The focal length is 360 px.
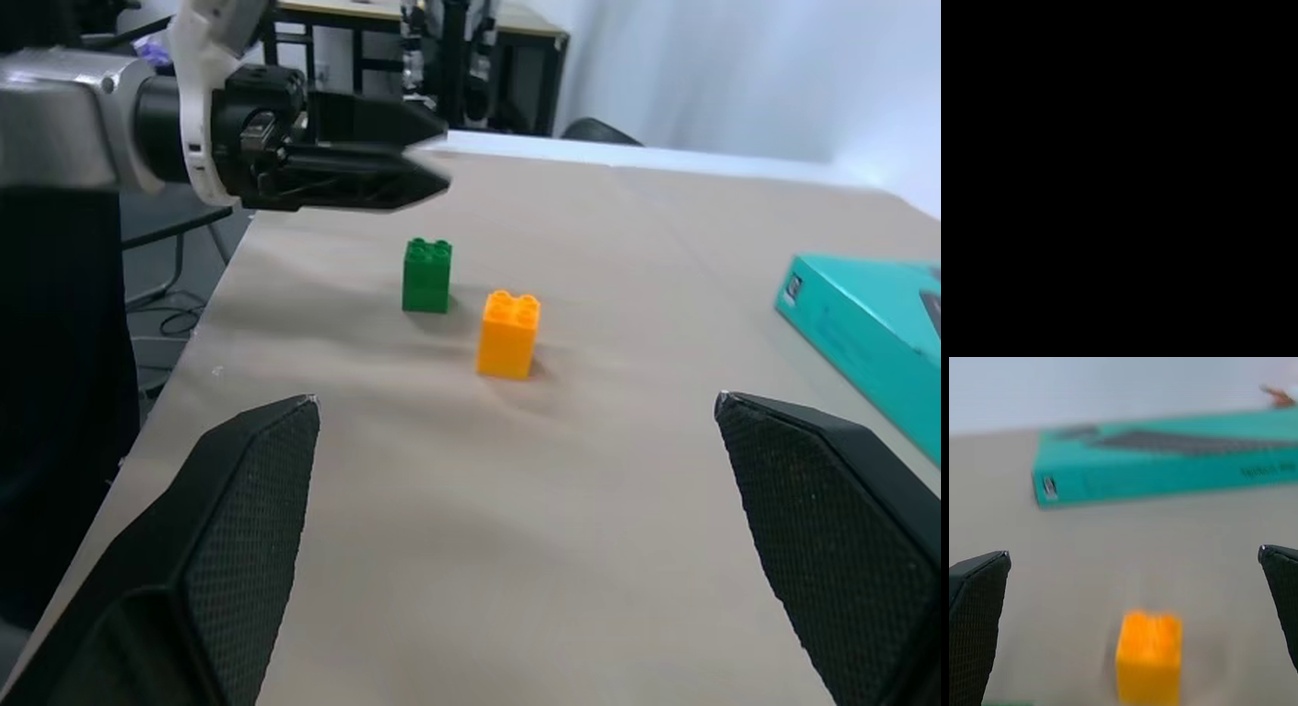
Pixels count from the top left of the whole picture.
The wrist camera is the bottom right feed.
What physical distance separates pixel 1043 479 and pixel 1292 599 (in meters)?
0.323

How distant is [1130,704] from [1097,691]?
1.9cm

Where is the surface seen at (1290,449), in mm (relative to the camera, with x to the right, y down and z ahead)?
(178, -88, 399)

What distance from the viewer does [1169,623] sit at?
0.183 m

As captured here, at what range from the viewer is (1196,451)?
39.7 centimetres

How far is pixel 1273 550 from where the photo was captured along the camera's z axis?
0.101m

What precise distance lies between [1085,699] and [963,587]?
13.9cm

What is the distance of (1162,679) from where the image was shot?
0.561ft

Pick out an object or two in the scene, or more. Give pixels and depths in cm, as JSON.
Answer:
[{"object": "yellow-orange cube", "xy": [1149, 657], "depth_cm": 16.9}]

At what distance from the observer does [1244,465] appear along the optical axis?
0.400 meters

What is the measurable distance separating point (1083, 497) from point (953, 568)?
1.041 feet

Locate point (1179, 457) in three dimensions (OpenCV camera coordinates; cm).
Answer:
(5.9, -7.8, 38.9)

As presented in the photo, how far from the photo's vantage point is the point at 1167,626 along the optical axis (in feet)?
0.597

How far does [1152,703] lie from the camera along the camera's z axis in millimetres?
181

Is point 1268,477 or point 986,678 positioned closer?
point 986,678

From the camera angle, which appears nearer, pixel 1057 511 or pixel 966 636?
pixel 966 636

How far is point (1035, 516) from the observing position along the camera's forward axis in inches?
14.90
